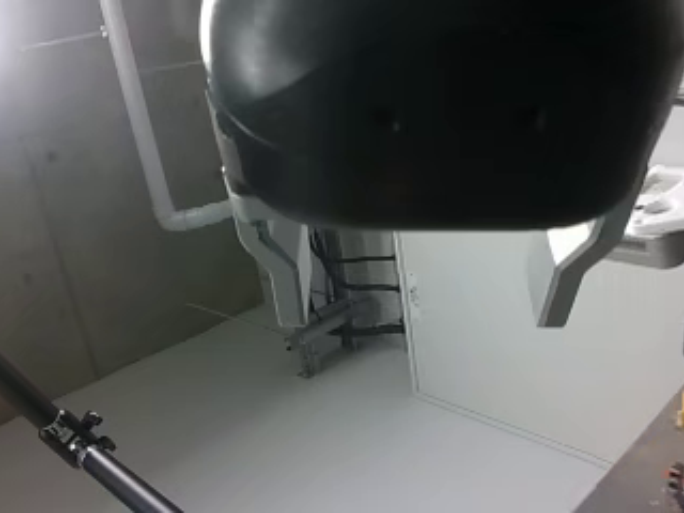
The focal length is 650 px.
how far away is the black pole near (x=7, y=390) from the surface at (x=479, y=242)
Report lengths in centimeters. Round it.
115 centimeters
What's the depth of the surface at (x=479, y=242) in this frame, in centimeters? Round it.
161 centimeters
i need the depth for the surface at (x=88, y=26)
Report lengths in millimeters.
2167 millimeters
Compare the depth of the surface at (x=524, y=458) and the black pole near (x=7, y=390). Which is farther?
the surface at (x=524, y=458)
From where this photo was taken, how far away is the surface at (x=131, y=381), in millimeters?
2373 millimeters
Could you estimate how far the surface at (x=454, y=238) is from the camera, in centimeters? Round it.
167 centimeters
